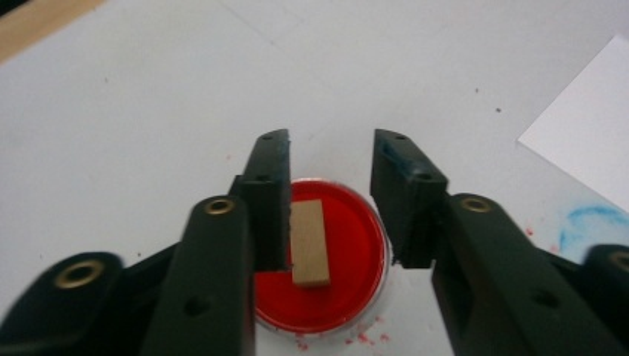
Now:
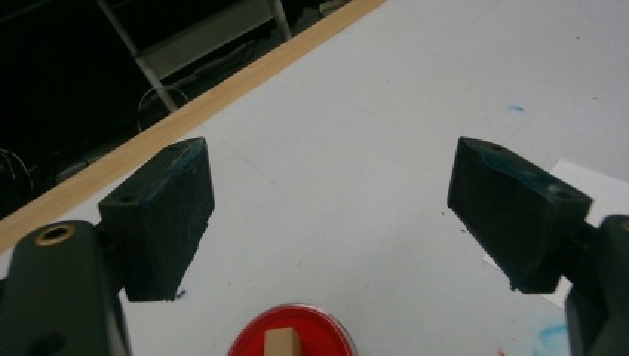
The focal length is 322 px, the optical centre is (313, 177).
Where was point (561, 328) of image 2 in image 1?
[591, 210]
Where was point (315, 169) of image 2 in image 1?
[326, 31]
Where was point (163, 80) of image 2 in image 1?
out of view
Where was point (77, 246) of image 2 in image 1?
on the gripper
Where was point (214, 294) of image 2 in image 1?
[210, 167]
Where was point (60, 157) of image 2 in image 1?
out of view
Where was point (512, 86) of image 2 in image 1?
out of view
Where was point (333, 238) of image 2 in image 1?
[350, 111]
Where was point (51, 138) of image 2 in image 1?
out of view
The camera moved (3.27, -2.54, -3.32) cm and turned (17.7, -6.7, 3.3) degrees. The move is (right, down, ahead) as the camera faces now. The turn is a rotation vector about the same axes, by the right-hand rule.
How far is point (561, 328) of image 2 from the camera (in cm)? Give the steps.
Same point in image 1: (591, 210)
Lens distortion: small
Corrected for the turn = (591, 210) rotated by (-17.7, 6.7, -3.3) degrees = (698, 307)
Parallax in x = 698 − 561 = 137 px
Pixels from centre = 698 − 313 = 385 px
Depth = (focal length × move right − pixels from centre × move ahead) ÷ parallax = (322 × 3.27 − 385 × (-3.32)) ÷ 137 = (1052.94 − (-1278.2)) ÷ 137 = 2331.14 ÷ 137 = 17.0 cm
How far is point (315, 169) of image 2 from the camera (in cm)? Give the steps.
Same point in image 1: (326, 31)
Lens distortion: small
Corrected for the turn = (326, 31) rotated by (-17.7, 6.7, -3.3) degrees = (357, 137)
Parallax in x = 357 − 315 = 42 px
Pixels from centre = 357 − 313 = 44 px
Depth = (focal length × move right − pixels from centre × move ahead) ÷ parallax = (322 × 3.27 − 44 × (-3.32)) ÷ 42 = (1052.94 − (-146.08)) ÷ 42 = 1199.02 ÷ 42 = 28.5 cm
